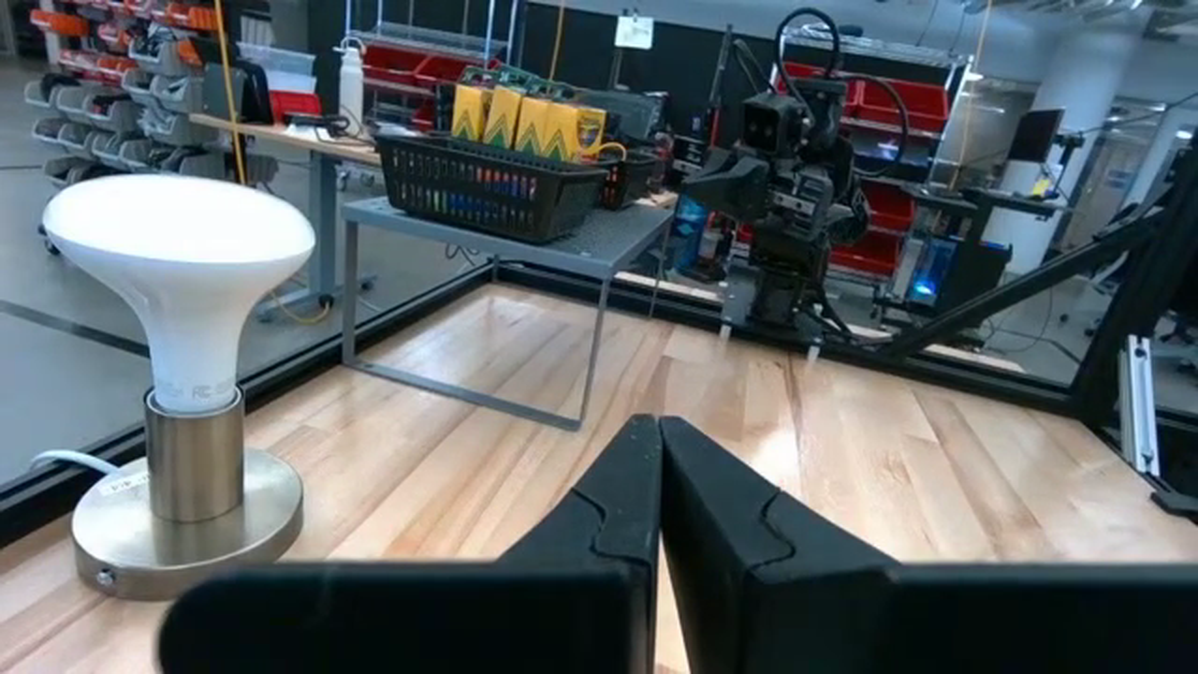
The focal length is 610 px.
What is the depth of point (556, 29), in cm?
441.3
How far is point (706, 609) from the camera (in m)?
0.074
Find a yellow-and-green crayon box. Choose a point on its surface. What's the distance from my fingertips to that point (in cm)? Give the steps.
Where the fingertips would meet: at (660, 448), depth ≈ 11.0 cm
Yellow-and-green crayon box: at (472, 100), depth ≈ 54.3 cm
Forward = object depth - fingertip depth = 54.3 - 11.0 = 43.3 cm
Right of the fingertips ≈ -12.8 cm
Down from the fingertips ≈ -23.7 cm
Distance = sqrt(forward^2 + right^2 + down^2) = sqrt(43.3^2 + (-12.8)^2 + (-23.7)^2) = 51.0 cm
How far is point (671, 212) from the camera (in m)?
0.693
